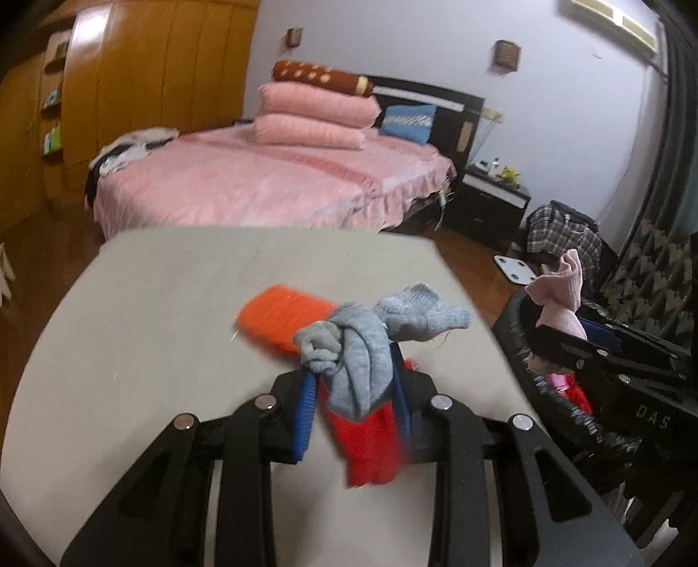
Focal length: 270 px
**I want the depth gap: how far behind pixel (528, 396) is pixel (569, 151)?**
approximately 1136 mm

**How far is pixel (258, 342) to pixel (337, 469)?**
approximately 138 mm

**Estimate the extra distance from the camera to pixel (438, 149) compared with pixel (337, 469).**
approximately 1713 mm

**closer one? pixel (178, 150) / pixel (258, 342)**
pixel (258, 342)

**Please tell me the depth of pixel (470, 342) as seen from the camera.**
approximately 289 mm

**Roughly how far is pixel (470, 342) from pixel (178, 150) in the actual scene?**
approximately 1470 mm

